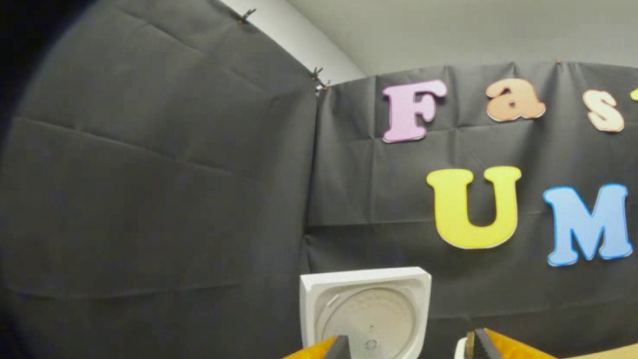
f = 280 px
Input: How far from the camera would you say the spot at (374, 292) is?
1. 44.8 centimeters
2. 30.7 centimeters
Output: 1
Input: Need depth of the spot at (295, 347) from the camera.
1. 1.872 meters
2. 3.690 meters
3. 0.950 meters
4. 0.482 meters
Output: 3
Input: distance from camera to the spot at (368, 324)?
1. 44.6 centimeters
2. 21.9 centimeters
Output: 1
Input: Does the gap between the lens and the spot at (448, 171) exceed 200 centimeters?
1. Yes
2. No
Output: 2
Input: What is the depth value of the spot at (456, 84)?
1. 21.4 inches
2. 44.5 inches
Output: 2
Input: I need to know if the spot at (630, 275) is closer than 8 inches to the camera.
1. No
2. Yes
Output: 1
